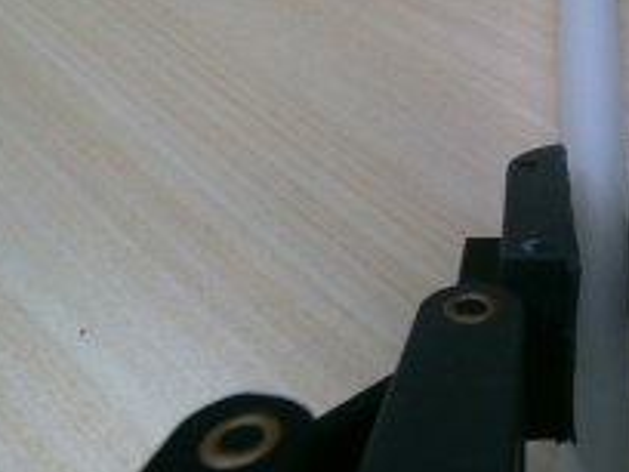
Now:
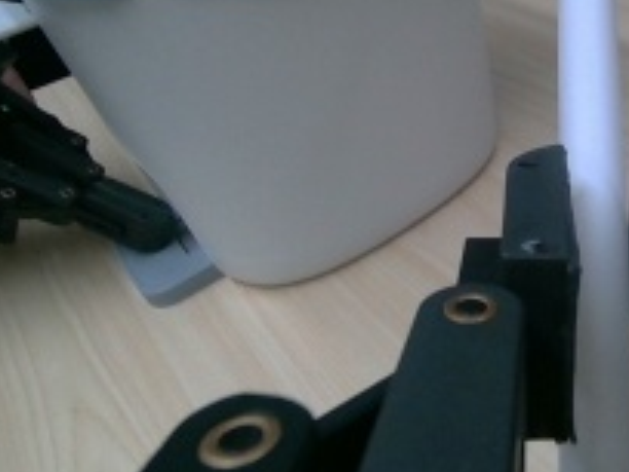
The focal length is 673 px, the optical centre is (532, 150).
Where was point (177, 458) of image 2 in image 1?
on the gripper
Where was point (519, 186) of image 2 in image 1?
on the gripper
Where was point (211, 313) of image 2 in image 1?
out of view
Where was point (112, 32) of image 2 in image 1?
out of view
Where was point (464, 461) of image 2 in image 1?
on the gripper
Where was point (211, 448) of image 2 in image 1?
on the gripper
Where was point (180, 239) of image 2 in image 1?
out of view
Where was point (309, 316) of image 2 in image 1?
out of view
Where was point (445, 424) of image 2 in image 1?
on the gripper
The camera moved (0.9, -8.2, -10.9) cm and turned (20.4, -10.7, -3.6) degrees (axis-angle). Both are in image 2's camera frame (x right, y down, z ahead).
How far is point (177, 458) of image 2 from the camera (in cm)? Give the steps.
Match in image 1: it moves with the camera, so can't triangulate
Estimated depth ~ 5.2 cm
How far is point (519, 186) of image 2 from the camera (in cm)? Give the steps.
Match in image 1: it moves with the camera, so can't triangulate
Estimated depth ~ 8.9 cm
